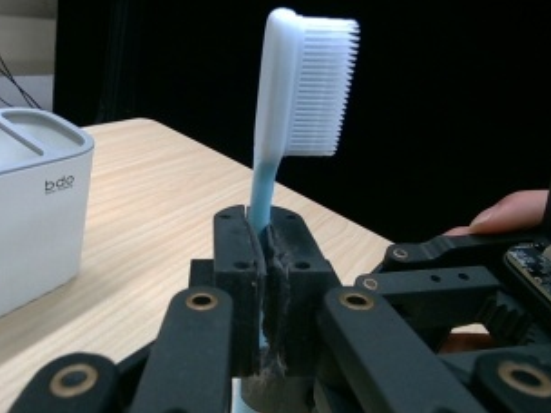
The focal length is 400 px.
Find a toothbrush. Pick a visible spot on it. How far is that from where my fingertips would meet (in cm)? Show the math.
Where the fingertips would meet: pixel (256, 236), depth ≈ 11.4 cm
Toothbrush: pixel (309, 42), depth ≈ 7.8 cm
Ahead = object depth - fingertip depth = 7.8 - 11.4 = -3.6 cm
Right of the fingertips ≈ 0.8 cm
Down from the fingertips ≈ -4.1 cm
Straight-line distance = √(ahead² + right² + down²) = √((-3.6)² + 0.8² + (-4.1)²) = 5.5 cm
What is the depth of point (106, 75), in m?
1.365
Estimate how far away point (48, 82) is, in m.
1.666
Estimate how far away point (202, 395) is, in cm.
5.1
